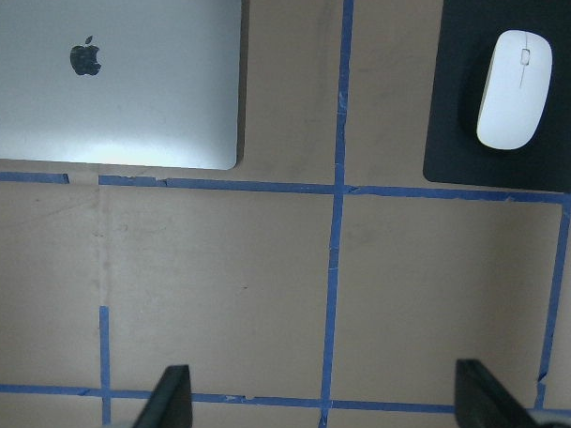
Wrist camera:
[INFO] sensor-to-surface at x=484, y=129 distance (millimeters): 423
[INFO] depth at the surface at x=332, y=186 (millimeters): 451
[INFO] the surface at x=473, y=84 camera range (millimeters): 432
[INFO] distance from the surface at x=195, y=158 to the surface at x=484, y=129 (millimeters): 286
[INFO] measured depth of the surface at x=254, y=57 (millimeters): 433
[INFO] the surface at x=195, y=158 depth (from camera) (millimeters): 443
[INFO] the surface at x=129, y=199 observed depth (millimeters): 459
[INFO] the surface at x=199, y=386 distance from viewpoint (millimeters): 489
